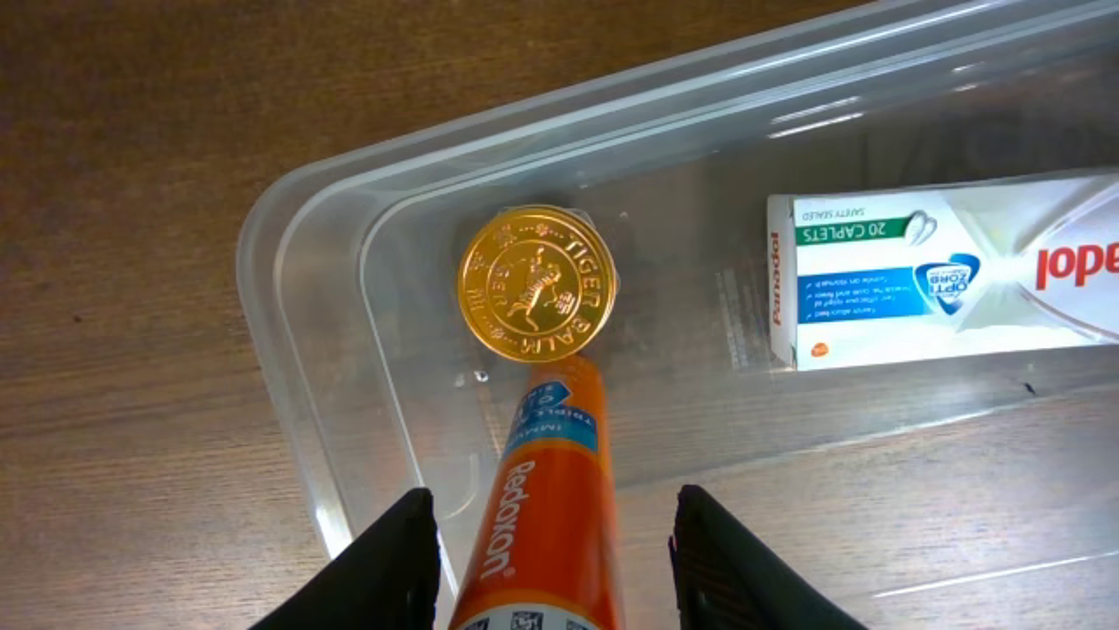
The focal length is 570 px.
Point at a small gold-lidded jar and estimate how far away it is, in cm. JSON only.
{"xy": [537, 277], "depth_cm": 14.4}
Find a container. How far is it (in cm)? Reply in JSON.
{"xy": [918, 475], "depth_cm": 20.6}
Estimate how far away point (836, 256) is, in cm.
16.4
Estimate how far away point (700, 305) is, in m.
0.198
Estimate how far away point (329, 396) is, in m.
0.210
